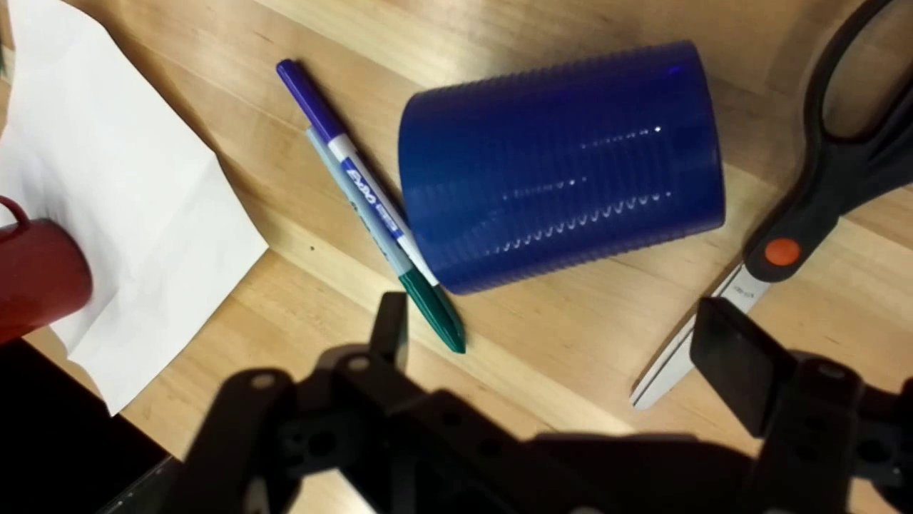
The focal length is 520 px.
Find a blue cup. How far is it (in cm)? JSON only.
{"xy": [562, 168], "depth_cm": 15.5}
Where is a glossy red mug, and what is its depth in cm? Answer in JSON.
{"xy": [46, 277], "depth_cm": 38.0}
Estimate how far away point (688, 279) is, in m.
0.224
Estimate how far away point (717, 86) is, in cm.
19.5
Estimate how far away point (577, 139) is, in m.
0.153
